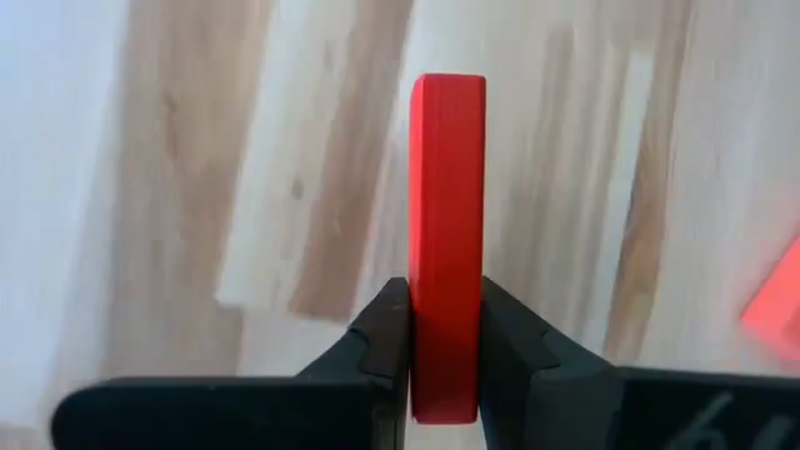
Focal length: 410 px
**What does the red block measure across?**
15 millimetres.

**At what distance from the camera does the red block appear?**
82 millimetres.

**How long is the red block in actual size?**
71 millimetres.

